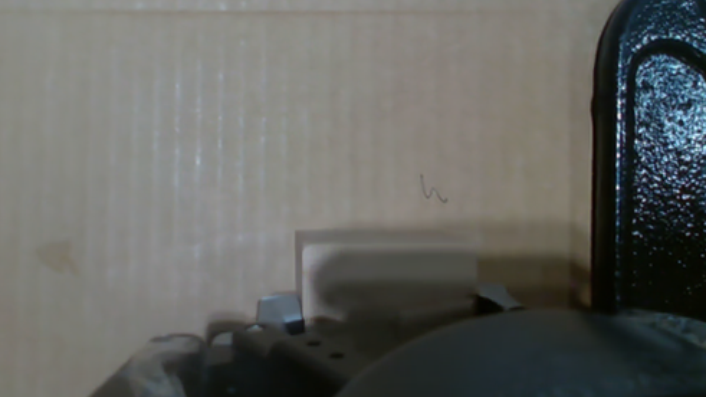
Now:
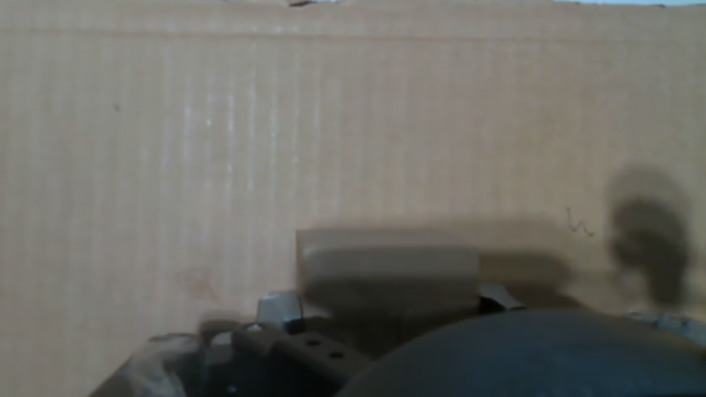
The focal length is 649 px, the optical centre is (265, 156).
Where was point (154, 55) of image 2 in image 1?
[16, 33]
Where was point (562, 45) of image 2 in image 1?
[416, 16]
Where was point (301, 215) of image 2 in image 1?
[163, 187]
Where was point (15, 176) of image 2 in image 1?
out of view
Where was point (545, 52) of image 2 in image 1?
[399, 24]
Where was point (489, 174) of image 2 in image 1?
[346, 144]
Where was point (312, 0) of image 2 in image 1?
out of view
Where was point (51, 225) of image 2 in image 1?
out of view
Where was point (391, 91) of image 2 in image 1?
[250, 64]
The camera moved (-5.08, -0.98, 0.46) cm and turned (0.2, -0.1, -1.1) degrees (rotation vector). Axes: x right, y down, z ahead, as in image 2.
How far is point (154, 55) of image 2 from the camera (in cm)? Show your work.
In image 1: (16, 33)
Lens distortion: small
With the camera's turn undone = (16, 33) rotated by (-0.2, 0.1, 1.1) degrees = (20, 31)
Parallax in x = 20 - 154 = -134 px
Pixels from centre = 20 - 265 = -245 px
Depth = (focal length * move right - pixels from centre * move ahead) / parallax = (649 * (-5.08) - (-245) * 0.46) / (-134) = (-3296.92 - (-112.7)) / (-134) = -3184.22 / (-134) = 23.8 cm
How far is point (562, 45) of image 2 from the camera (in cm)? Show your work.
In image 1: (416, 16)
Lens distortion: small
With the camera's turn undone = (416, 16) rotated by (-0.2, 0.1, 1.1) degrees = (420, 21)
Parallax in x = 420 - 562 = -142 px
Pixels from centre = 420 - 265 = 155 px
Depth = (focal length * move right - pixels from centre * move ahead) / parallax = (649 * (-5.08) - 155 * 0.46) / (-142) = (-3296.92 - 71.3) / (-142) = -3368.22 / (-142) = 23.7 cm
